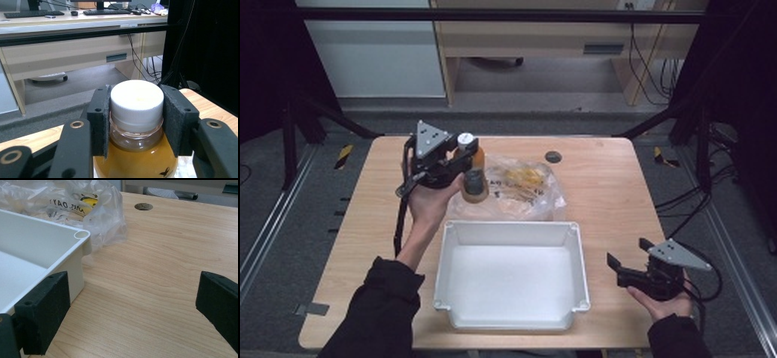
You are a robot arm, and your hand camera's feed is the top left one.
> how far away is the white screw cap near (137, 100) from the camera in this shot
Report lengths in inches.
The camera is 3.2 inches from the white screw cap near (137, 100).
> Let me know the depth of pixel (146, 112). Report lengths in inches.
It's 3.0 inches away.
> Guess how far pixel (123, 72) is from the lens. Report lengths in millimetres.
The depth is 2044 millimetres.
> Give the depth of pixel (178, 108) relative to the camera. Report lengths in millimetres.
Looks like 73 millimetres.
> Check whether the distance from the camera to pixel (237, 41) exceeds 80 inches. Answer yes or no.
No
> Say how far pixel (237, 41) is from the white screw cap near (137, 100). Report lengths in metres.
I'd say 1.452 metres.
